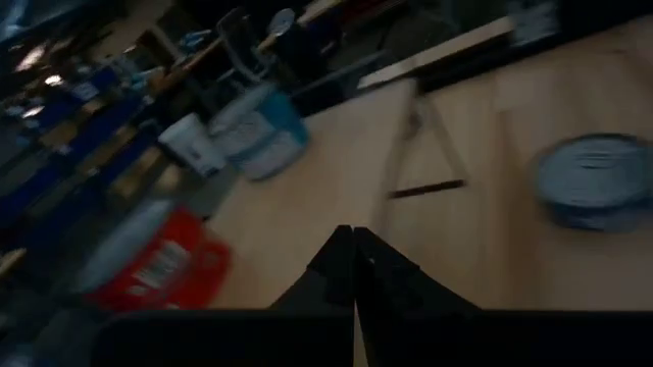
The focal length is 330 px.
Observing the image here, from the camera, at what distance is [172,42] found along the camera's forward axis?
12.657ft

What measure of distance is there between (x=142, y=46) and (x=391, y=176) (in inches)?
173.74

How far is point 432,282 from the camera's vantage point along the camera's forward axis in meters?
0.069

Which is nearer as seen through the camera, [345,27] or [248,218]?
[248,218]

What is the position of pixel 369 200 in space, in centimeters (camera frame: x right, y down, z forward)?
(2.7, 0.9, 21.5)

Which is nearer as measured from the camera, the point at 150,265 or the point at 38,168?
the point at 150,265

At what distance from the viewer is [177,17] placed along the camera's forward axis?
150.31 inches

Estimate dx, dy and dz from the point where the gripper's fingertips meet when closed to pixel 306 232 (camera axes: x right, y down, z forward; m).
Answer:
(-0.025, 0.013, 0.118)

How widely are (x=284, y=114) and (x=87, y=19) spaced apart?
16.024 ft

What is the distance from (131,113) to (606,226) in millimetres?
4072

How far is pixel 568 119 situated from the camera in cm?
36.1

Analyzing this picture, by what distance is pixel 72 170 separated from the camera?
3.591 meters

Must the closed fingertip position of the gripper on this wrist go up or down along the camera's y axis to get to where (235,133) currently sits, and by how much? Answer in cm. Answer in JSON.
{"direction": "up", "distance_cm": 6.6}

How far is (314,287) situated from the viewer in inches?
2.57

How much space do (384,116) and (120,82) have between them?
4269 millimetres

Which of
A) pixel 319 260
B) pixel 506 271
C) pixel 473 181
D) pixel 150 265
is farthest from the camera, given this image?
pixel 473 181

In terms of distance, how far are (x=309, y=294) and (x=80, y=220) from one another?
444.5 cm

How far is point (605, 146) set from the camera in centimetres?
27.7

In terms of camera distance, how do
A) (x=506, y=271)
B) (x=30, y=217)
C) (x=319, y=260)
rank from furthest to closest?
(x=30, y=217)
(x=506, y=271)
(x=319, y=260)

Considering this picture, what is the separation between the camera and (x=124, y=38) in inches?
155.08

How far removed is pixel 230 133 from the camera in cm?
29.4

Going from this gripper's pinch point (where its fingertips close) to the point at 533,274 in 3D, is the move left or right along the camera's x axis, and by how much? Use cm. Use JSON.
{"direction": "right", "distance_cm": 15.7}

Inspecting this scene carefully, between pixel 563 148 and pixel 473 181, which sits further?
pixel 473 181

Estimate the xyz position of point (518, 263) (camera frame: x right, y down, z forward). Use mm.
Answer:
(163, 67, 282)

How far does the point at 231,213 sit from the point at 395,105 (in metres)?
0.182

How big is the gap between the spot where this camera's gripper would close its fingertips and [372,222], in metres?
0.091

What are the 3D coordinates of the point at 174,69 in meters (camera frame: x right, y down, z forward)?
(-1.503, -1.139, 3.211)
